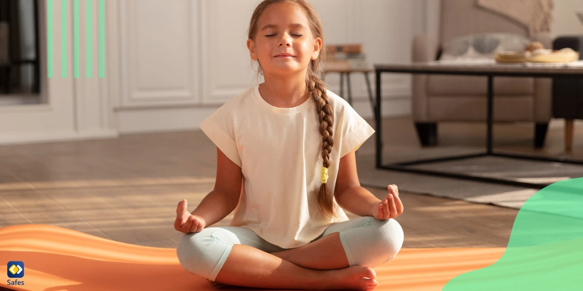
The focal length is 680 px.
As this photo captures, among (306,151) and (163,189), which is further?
(163,189)

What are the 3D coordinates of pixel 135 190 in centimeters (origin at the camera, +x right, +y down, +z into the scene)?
(-56, 16, 243)

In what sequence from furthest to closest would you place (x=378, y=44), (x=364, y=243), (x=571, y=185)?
(x=378, y=44), (x=571, y=185), (x=364, y=243)

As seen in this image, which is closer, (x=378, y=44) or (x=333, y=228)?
(x=333, y=228)

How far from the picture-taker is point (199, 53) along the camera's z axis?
4.45m

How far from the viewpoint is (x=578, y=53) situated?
3293 mm

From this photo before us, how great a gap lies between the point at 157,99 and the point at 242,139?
3.14 m

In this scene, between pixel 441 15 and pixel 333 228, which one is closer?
pixel 333 228

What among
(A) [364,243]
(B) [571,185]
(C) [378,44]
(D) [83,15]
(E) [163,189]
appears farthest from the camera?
(C) [378,44]

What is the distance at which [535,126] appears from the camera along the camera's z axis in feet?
11.7

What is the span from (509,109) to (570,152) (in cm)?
40

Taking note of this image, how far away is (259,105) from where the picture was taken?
1299mm

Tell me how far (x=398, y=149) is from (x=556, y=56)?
3.65ft

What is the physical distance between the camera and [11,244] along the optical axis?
1496mm

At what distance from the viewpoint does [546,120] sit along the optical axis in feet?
11.5

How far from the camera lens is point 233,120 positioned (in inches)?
51.1

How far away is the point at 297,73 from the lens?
4.22 ft

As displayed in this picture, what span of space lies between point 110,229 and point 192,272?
726mm

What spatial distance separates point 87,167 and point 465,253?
1.90 metres

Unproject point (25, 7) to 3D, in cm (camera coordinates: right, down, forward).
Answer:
(-154, -80, 395)

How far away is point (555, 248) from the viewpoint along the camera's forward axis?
1.51 m

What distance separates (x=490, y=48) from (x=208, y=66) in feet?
5.88

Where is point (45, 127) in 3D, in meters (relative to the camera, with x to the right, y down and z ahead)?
(-1.42, -0.11, 3.94)
